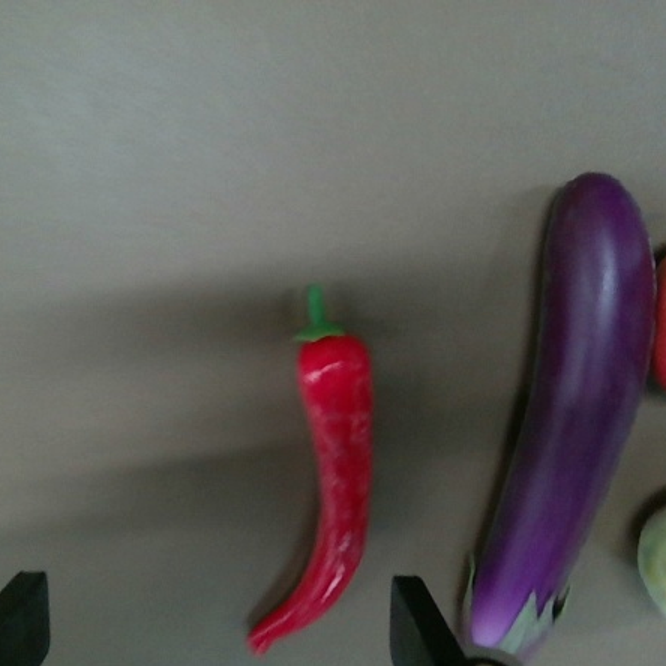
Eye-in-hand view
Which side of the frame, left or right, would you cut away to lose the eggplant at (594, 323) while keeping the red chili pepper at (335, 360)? right
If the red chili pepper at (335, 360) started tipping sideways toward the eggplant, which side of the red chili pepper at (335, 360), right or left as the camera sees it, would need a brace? right
